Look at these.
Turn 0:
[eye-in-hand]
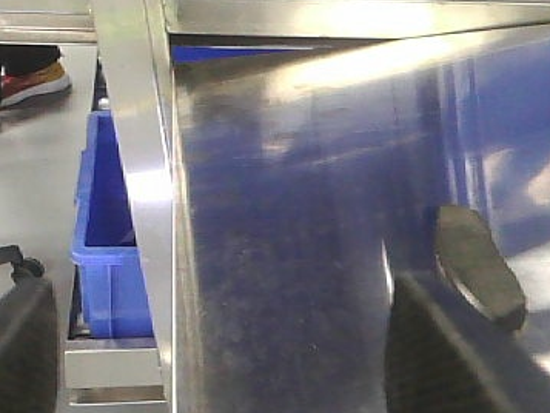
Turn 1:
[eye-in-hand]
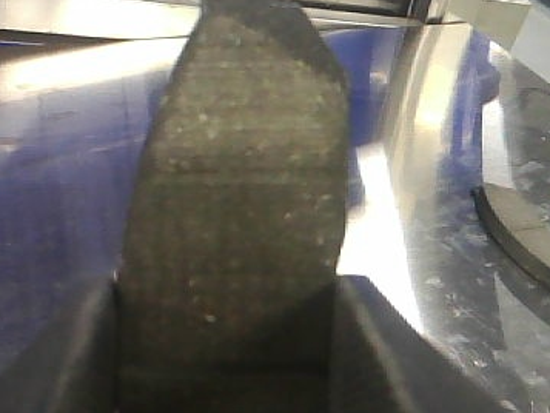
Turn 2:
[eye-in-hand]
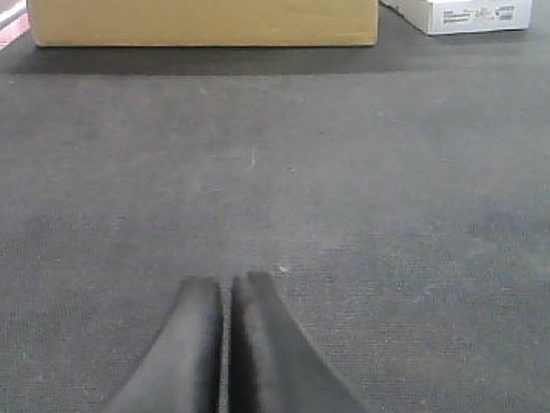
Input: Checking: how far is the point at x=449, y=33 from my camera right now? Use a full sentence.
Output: The z-distance from the camera to the point at x=449, y=33 is 103.0 centimetres.
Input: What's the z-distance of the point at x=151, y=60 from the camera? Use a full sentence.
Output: The camera is separated from the point at x=151, y=60 by 93.6 centimetres.
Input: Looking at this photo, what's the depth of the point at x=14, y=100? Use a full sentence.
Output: Looking through the camera, the point at x=14, y=100 is about 79.8 centimetres away.
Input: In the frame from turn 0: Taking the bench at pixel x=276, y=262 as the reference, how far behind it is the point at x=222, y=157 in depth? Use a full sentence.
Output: The front-to-back separation from the bench at pixel x=276, y=262 back to the point at x=222, y=157 is 9.8 centimetres.
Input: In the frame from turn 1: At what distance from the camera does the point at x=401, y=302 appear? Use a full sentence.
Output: The camera is separated from the point at x=401, y=302 by 47.1 centimetres.
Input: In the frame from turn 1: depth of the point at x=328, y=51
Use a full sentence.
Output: The range from the camera to the point at x=328, y=51 is 11.6 centimetres.
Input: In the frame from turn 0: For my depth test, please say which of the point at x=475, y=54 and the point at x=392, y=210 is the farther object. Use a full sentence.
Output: Comparing the point at x=475, y=54 with the point at x=392, y=210, the object at greater depth is the point at x=475, y=54.
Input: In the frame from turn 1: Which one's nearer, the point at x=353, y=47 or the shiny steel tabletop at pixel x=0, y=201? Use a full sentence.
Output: Of the point at x=353, y=47 and the shiny steel tabletop at pixel x=0, y=201, the shallower in depth is the shiny steel tabletop at pixel x=0, y=201.
